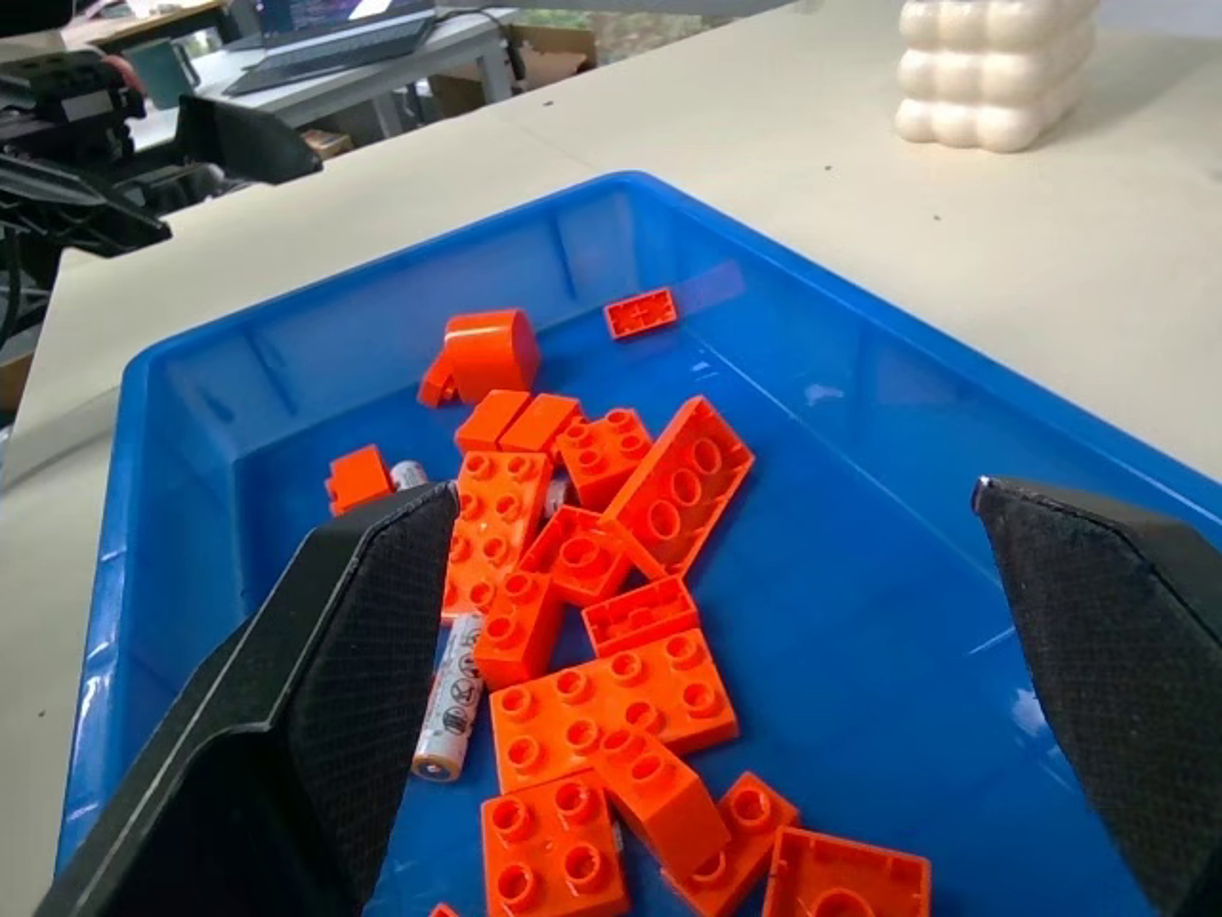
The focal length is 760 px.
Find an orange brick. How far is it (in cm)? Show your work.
Location: (548, 835)
Endpoints: (485, 866), (616, 841)
Apparent span = √((616 − 485)² + (866 − 841)²) = 133 px
True span ≈ 2.8 cm
Distance = focal length × true span / apparent span = 760 × 2.8 / 133 = 16.0 cm
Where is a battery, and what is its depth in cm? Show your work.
Location: (447, 726)
Endpoints: (432, 781), (478, 613)
Apparent span = √((478 − 432)² + (781 − 613)²) = 174 px
True span ≈ 4.5 cm
Distance = focal length × true span / apparent span = 760 × 4.5 / 174 = 19.7 cm
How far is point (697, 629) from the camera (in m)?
0.196
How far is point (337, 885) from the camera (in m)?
0.066
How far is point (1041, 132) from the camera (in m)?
0.409
